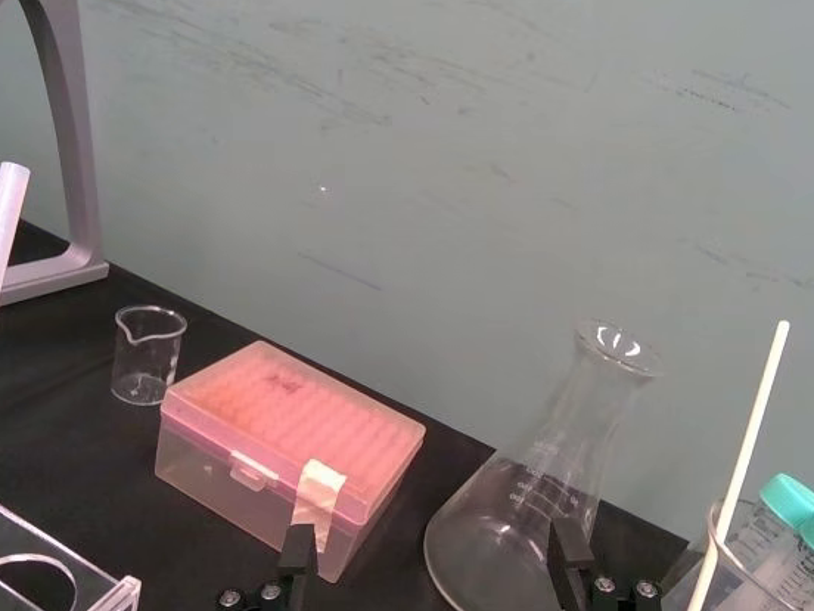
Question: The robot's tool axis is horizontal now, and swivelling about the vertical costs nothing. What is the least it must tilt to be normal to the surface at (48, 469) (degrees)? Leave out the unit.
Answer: 90

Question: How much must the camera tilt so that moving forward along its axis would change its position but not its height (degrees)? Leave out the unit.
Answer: 22

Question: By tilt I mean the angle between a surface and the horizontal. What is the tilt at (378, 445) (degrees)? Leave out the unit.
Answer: 0

